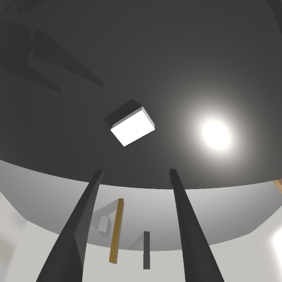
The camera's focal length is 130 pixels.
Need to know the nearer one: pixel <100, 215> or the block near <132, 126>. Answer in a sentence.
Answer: Comparing pixel <100, 215> with the block near <132, 126>, the nearer to the camera is the block near <132, 126>.
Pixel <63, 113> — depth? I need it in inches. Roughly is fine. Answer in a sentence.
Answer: Pixel <63, 113> is at a depth of 8 in.
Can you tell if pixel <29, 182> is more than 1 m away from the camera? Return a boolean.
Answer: true
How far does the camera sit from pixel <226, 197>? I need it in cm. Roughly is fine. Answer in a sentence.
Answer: The distance from the camera to pixel <226, 197> is 157 cm.
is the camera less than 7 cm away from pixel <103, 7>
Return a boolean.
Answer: false
